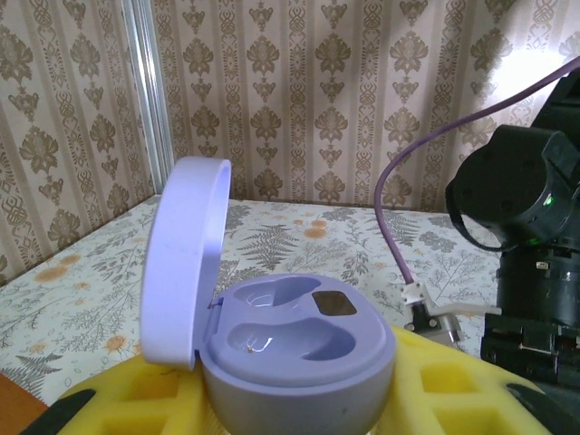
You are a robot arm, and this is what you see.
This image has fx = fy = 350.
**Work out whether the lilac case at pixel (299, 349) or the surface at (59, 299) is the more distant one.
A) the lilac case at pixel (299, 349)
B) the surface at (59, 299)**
B

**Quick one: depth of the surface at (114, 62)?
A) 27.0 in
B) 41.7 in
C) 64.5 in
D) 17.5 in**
A

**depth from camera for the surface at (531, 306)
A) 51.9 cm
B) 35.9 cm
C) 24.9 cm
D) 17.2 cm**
C

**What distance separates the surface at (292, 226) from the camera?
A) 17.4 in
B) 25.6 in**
B

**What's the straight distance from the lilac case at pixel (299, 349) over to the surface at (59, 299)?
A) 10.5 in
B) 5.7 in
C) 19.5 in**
C

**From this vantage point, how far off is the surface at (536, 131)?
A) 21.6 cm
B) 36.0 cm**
A

